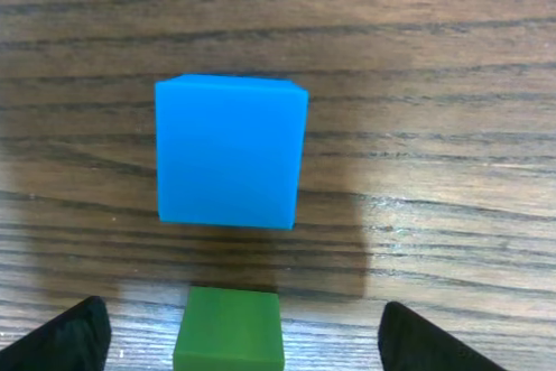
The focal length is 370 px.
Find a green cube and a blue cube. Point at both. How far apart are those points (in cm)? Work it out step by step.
Green cube: at (229, 328), depth: about 9.1 cm
Blue cube: at (229, 150), depth: about 6.4 cm
Gap across the image: about 4.0 cm
Depth gap = 9.1 - 6.4 = 2.7 cm
Straight-line distance = sqrt(gap across the image^2 + depth gap^2) = sqrt(4.0^2 + 2.7^2) = 4.8 cm
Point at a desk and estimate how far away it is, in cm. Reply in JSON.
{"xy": [491, 168], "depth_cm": 9.3}
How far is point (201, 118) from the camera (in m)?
0.062
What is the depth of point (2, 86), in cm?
8.7
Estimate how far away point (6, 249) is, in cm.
10.3
